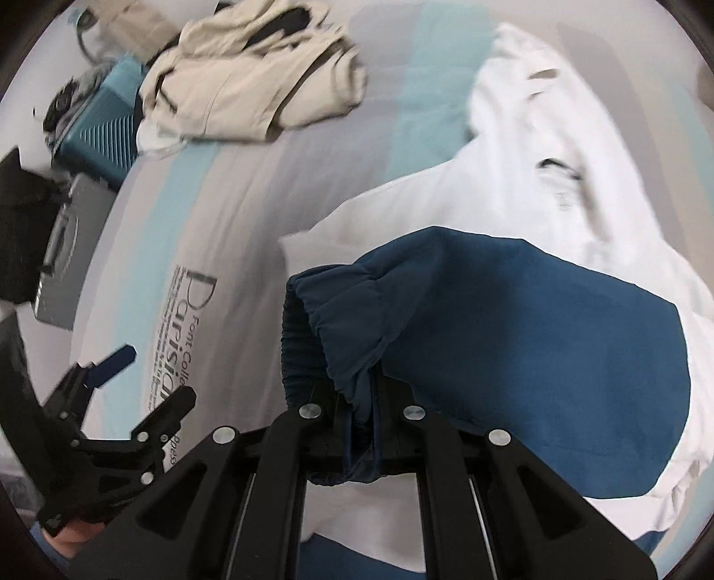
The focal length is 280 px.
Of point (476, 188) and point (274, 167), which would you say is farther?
point (274, 167)

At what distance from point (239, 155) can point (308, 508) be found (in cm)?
46.5

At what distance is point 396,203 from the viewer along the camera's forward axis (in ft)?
0.802

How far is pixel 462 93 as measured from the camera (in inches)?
11.58

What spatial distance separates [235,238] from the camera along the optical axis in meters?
0.315

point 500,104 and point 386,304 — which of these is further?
point 500,104

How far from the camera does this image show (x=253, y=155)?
348mm

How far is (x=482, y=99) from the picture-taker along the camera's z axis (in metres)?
0.240

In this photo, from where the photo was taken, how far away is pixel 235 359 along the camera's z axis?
0.274m

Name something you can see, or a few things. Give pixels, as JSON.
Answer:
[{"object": "grey case", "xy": [62, 249]}, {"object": "blue sleeve", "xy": [527, 338]}]

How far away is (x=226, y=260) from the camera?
311 millimetres

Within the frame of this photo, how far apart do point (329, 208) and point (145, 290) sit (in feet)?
1.115

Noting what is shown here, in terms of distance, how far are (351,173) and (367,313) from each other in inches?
9.52

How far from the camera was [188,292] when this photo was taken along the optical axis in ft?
1.037

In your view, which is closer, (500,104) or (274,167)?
(500,104)

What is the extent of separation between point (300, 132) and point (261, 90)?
0.303 feet

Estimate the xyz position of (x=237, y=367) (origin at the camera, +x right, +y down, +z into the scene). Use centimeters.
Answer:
(-14.0, 8.3, 27.1)

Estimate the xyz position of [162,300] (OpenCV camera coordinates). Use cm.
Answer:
(-30.2, 1.3, 32.9)
